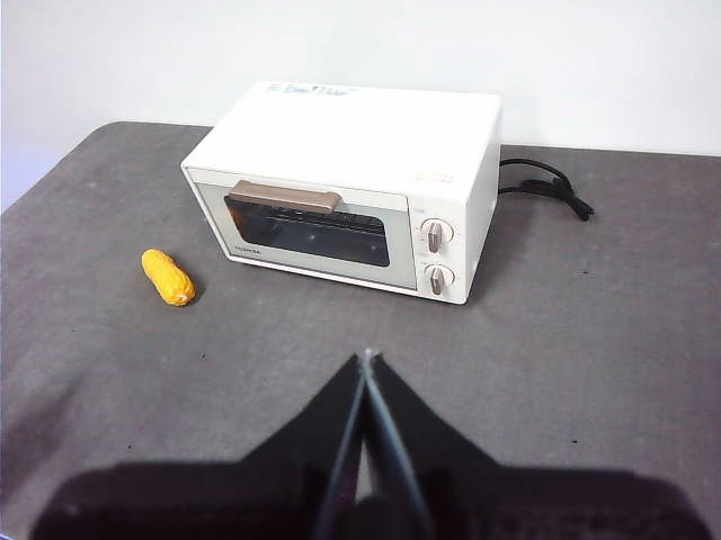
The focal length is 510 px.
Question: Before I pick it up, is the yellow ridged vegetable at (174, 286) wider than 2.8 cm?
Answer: Yes.

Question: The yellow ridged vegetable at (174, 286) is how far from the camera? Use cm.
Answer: Around 71.5 cm.

